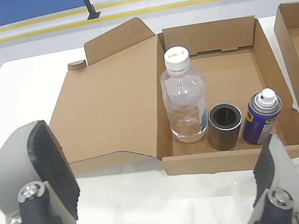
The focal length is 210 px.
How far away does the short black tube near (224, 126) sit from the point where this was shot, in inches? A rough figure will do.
12 inches from the camera.

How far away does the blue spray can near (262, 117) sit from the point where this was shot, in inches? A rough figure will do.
12 inches from the camera.

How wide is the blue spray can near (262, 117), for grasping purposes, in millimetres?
Just about 43 millimetres.

